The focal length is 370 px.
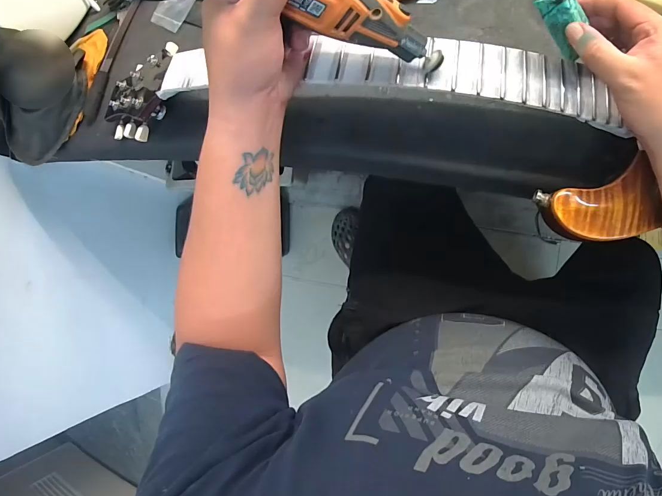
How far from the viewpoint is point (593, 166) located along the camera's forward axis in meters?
0.281

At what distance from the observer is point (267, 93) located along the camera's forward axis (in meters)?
0.242

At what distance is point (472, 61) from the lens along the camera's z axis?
0.824 ft

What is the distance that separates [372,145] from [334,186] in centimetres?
76.1

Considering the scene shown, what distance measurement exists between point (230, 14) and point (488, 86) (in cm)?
19.8

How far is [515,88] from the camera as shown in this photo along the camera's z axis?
0.242 metres

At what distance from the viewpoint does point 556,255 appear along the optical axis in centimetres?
94.5

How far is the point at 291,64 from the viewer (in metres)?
0.250

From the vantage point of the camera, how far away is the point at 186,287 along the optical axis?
1.002 feet

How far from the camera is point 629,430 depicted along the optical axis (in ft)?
0.646

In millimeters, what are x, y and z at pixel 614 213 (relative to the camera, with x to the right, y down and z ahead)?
(225, -31, 232)

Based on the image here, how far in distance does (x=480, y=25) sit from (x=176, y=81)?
311 millimetres

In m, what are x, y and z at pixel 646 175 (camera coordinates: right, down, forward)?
(0.261, -0.068, 0.223)

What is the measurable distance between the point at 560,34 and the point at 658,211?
0.581 ft

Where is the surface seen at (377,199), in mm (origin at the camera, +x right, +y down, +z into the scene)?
(74, -77, 586)

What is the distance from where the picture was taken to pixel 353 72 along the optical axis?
273mm
